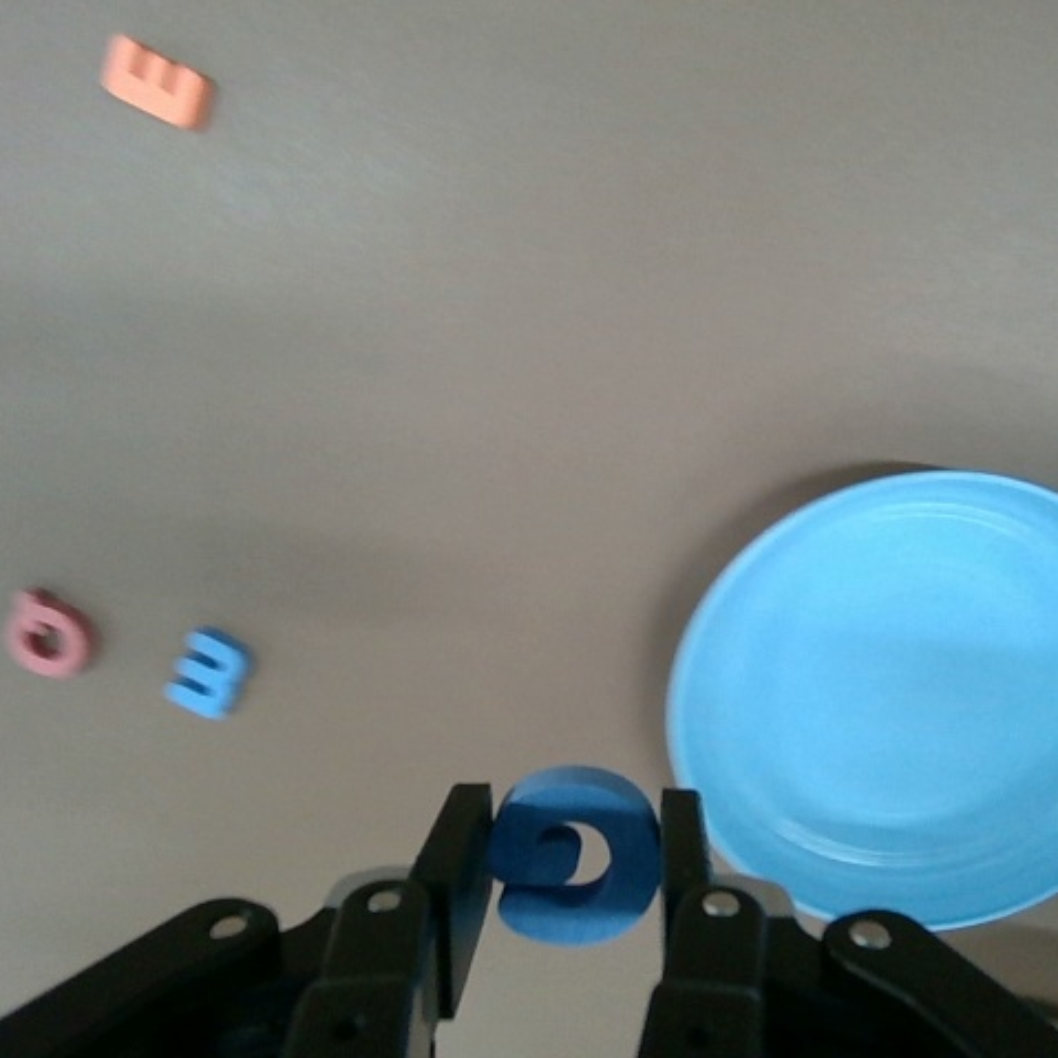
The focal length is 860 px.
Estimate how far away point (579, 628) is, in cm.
35.7
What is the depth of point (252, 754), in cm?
38.2
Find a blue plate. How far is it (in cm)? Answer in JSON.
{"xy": [933, 681], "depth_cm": 35.0}
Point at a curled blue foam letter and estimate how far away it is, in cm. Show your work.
Location: (535, 847)
Edge pixels: (574, 767), (574, 944)
Apparent span = 944 - 767 = 177 px
True span ~ 3.2 cm
Distance = focal length * true span / apparent span = 860 * 3.2 / 177 = 15.5 cm
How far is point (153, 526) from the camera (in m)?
0.35
